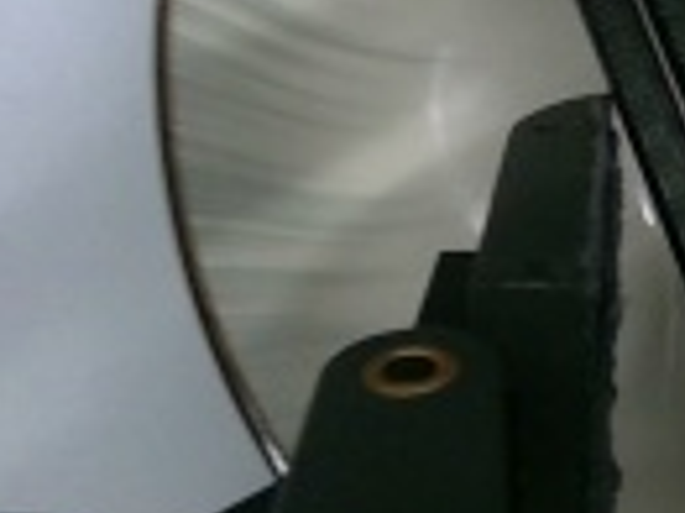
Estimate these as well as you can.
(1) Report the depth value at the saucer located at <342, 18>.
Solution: about 0.129 m
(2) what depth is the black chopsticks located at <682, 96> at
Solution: about 0.093 m
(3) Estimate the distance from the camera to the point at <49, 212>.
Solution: about 0.149 m
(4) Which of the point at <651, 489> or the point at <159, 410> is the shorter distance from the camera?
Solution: the point at <651, 489>
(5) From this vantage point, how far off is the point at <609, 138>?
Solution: about 0.090 m
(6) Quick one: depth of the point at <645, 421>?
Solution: about 0.099 m
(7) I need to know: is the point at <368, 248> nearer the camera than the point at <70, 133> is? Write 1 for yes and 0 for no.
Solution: 1
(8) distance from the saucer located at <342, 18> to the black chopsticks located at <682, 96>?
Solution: about 0.048 m
